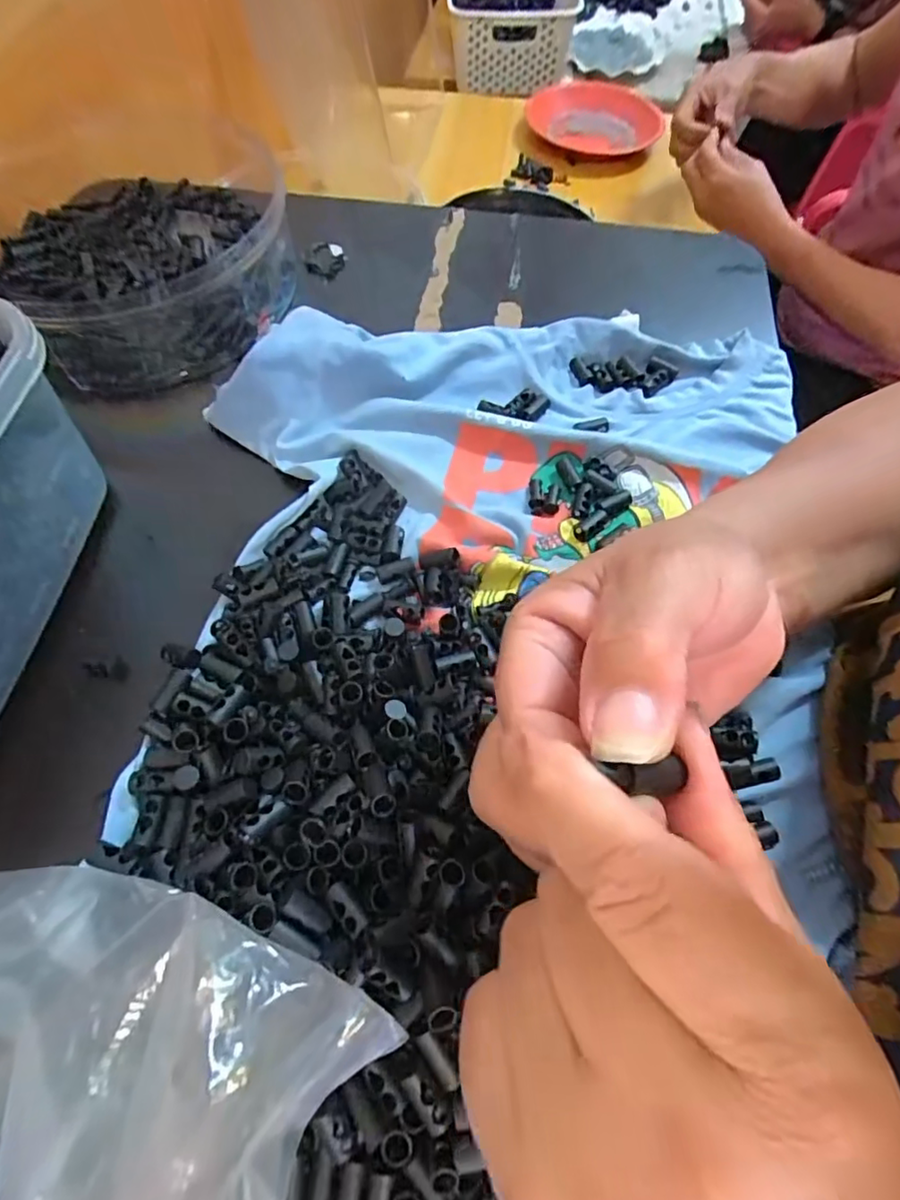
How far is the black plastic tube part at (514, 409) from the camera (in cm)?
32.4
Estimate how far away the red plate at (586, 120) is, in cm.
85.7
